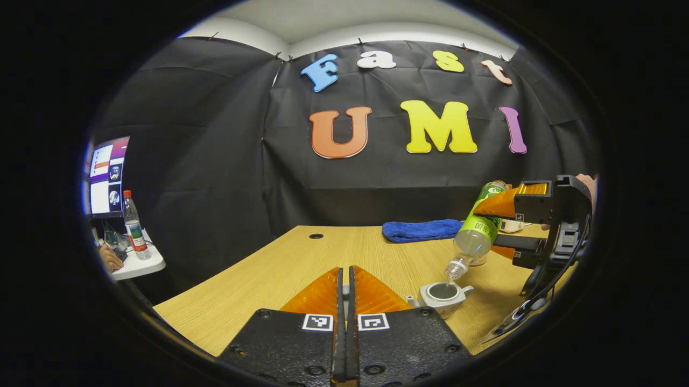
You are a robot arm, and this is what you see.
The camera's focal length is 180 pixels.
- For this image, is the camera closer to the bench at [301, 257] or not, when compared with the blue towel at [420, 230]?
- Yes.
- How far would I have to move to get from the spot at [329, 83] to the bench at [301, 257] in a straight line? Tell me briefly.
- Measured point to point, the spot at [329, 83] and the bench at [301, 257] are 96.6 cm apart.
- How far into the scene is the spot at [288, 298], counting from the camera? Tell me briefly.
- Looking through the camera, the spot at [288, 298] is about 24.7 cm away.
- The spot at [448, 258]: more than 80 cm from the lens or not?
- No.
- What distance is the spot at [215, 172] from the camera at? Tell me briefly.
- The spot at [215, 172] has a depth from the camera of 59.9 cm.
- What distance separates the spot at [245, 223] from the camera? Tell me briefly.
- The spot at [245, 223] lies at roughly 73.0 cm from the camera.
